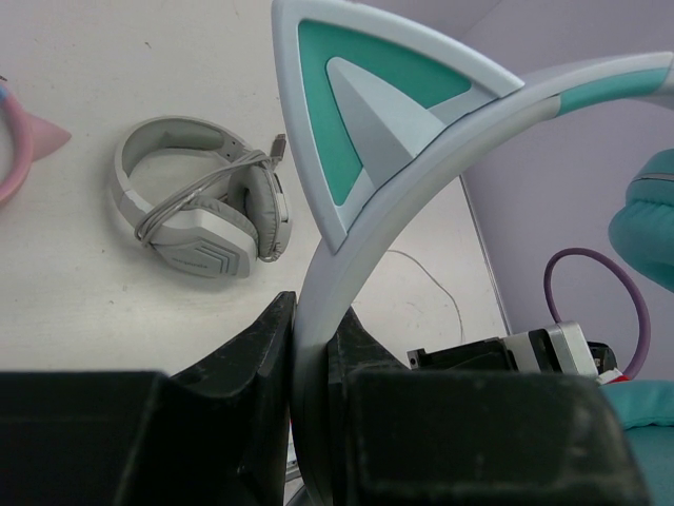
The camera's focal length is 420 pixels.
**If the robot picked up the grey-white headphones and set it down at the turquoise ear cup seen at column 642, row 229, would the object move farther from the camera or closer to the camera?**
closer

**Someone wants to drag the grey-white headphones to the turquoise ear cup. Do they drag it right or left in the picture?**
right

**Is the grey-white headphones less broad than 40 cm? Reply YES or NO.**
YES

